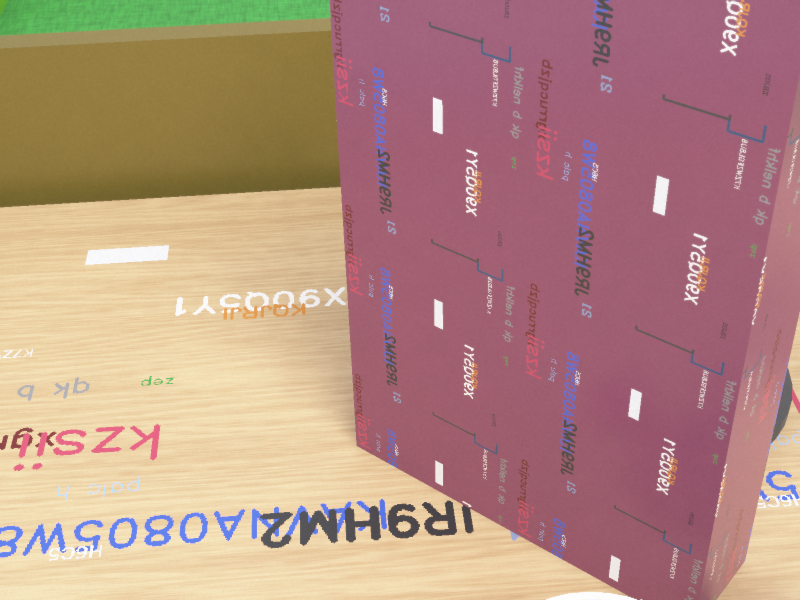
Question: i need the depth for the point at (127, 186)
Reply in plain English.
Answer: In camera coordinates, the point at (127, 186) has a depth of 873 mm.

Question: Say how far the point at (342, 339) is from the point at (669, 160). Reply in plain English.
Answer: In the real scene, the point at (342, 339) and the point at (669, 160) are separated by 330 mm, point to point.

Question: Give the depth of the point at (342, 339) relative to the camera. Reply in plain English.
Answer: In camera coordinates, the point at (342, 339) has a depth of 729 mm.

